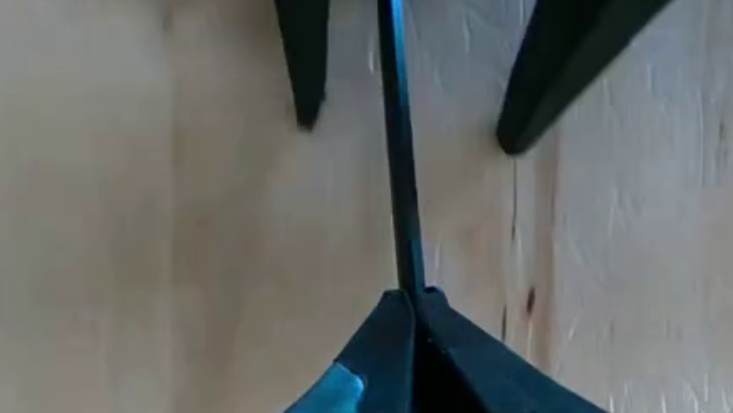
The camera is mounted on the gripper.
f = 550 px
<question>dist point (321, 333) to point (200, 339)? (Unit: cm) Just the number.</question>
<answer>3</answer>
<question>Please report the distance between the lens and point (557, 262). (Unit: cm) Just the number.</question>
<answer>14</answer>
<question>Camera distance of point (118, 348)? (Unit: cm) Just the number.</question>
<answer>12</answer>
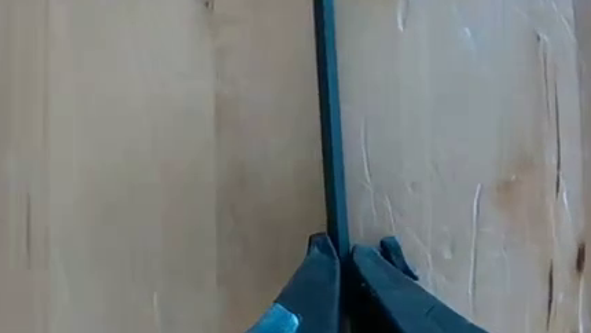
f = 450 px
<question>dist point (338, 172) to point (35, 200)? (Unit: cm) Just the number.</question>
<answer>7</answer>
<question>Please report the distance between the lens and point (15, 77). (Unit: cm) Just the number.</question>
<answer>10</answer>
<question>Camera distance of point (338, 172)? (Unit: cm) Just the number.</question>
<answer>10</answer>
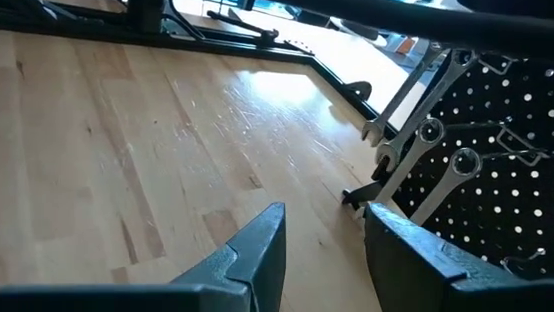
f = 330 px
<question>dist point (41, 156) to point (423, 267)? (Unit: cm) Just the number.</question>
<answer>36</answer>
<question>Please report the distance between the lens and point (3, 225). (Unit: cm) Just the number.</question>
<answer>26</answer>
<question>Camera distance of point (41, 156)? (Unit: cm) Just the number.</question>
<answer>32</answer>
